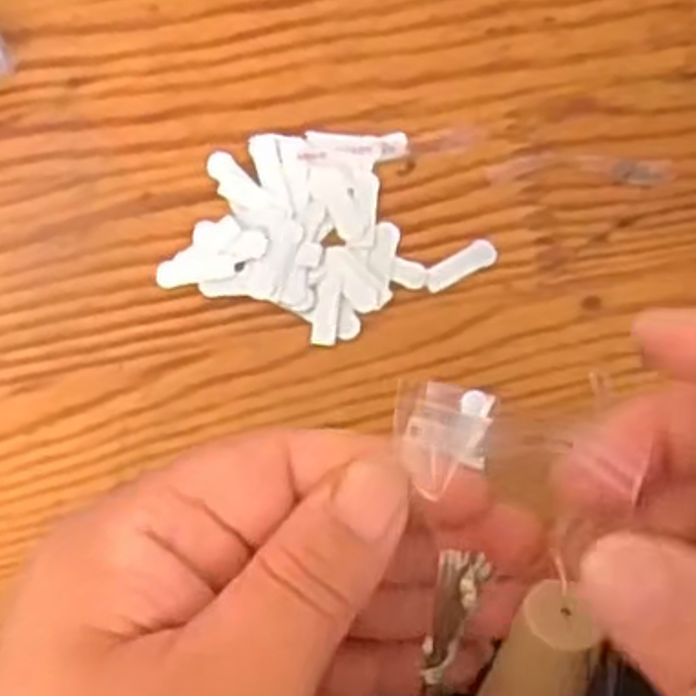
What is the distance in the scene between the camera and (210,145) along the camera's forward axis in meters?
0.342

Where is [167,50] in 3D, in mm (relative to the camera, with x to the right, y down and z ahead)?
(-54, -89, 345)

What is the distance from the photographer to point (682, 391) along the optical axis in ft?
0.751

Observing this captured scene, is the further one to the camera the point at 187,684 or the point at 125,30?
the point at 125,30

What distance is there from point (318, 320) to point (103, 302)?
6.3 cm

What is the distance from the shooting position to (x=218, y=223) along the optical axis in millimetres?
335

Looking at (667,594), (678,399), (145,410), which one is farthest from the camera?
(145,410)

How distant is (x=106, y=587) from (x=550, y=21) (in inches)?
8.70

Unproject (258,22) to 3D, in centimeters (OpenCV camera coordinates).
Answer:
(-2.7, -9.8, 34.5)

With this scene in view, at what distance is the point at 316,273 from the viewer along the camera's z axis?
33.4cm

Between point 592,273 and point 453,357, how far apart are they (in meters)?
0.048

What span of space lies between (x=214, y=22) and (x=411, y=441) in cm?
17.3

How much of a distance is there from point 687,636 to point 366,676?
0.086 metres

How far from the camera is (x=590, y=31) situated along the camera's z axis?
0.342 metres

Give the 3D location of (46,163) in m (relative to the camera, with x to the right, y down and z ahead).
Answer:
(-0.089, -0.055, 0.343)

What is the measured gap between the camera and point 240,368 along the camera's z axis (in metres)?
0.331

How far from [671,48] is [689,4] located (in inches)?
0.60

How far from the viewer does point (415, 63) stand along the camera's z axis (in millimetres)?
343

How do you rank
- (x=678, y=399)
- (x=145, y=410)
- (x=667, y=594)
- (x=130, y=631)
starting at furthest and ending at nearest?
(x=145, y=410)
(x=678, y=399)
(x=130, y=631)
(x=667, y=594)

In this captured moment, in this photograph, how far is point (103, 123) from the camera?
0.344 meters

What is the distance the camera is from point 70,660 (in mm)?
200

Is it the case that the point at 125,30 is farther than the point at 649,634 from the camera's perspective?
Yes
